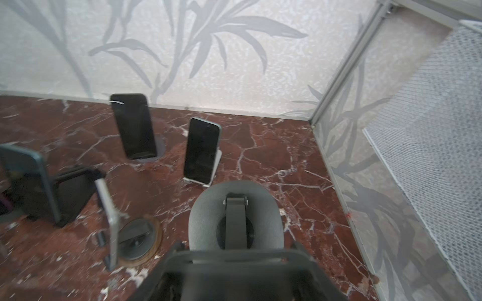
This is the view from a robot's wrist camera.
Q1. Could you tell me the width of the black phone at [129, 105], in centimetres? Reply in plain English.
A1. The true width of the black phone at [129, 105] is 7.2 centimetres.

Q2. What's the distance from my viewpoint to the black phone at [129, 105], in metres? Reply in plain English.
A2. The black phone at [129, 105] appears at a camera distance of 0.364 metres.

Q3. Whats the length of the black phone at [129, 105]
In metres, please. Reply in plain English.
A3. The span of the black phone at [129, 105] along its longest direction is 0.144 metres.

